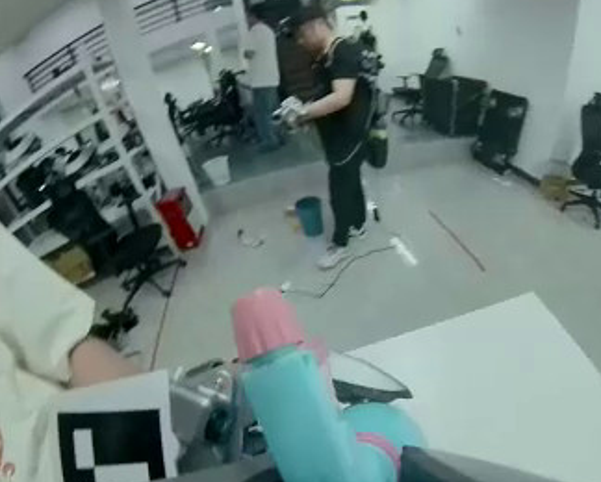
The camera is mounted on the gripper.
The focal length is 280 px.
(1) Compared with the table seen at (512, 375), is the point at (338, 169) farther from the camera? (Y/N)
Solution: Y
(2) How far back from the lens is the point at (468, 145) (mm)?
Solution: 3323
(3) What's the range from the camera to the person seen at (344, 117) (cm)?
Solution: 169.3
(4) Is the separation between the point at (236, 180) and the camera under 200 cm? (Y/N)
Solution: N
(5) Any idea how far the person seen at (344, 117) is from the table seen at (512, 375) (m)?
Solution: 1.631
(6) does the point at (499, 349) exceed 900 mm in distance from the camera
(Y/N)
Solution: N
